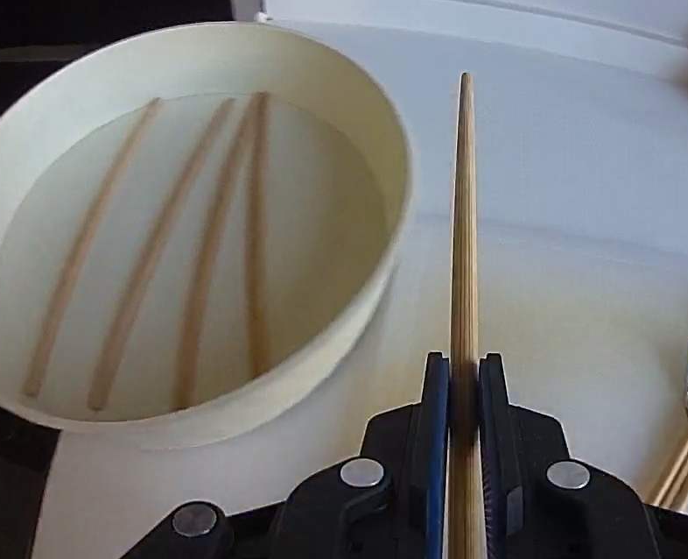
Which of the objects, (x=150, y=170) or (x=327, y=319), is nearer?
(x=327, y=319)

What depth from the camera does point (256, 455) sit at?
0.259 meters

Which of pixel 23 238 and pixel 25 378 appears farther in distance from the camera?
pixel 23 238

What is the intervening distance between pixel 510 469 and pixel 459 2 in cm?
47.1

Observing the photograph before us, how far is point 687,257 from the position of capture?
30.5 cm

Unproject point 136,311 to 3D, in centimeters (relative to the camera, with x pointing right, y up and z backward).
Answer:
(-11.6, -1.9, -28.3)

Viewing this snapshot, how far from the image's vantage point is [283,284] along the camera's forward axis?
291mm

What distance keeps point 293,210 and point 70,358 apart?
0.157 m

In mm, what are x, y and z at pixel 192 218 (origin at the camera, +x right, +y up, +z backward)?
(-93, 35, -318)

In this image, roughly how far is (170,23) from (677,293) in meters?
0.471

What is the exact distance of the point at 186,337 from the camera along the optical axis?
274 mm

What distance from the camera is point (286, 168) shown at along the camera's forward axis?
0.339m

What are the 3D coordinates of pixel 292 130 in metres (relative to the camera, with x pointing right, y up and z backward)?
(-0.037, 0.100, -0.357)

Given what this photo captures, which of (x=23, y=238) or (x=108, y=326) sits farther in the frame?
(x=23, y=238)

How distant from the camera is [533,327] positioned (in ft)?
0.927

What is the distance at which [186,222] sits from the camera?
1.037ft

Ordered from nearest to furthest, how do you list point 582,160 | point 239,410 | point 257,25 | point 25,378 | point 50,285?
point 239,410 → point 25,378 → point 50,285 → point 257,25 → point 582,160

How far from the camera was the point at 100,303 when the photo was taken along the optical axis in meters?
0.286

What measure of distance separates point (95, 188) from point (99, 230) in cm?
3.9

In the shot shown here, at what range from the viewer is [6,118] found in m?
0.301

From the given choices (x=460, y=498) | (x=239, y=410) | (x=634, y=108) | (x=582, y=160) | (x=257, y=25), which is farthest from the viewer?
(x=634, y=108)

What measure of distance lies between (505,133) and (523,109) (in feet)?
0.128

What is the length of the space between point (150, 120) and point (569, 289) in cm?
31.2
